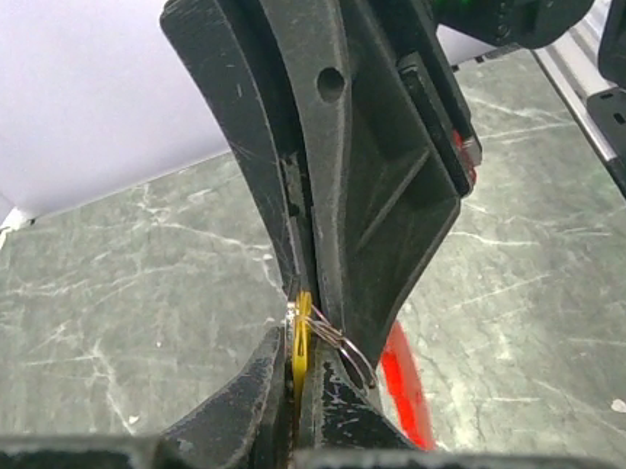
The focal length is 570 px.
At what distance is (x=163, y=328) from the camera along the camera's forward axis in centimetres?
55.2

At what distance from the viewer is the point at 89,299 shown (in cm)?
62.4

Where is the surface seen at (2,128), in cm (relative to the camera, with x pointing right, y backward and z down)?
(-39.6, -74.1, -13.4)

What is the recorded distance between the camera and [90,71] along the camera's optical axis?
69.3 cm

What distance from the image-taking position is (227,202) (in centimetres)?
64.8

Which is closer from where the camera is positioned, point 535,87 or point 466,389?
point 466,389

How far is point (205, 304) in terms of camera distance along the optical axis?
0.553 metres

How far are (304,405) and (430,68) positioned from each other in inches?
5.06

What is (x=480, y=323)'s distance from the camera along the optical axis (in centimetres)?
43.1

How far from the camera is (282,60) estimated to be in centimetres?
16.9

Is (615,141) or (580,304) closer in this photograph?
(580,304)

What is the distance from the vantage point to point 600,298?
40.8cm

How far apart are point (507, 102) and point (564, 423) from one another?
0.348 metres

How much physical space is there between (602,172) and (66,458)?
20.73 inches

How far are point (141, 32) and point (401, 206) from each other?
0.570m

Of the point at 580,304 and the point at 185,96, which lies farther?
the point at 185,96

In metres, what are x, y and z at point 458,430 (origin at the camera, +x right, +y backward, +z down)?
(0.100, -0.381, 0.135)
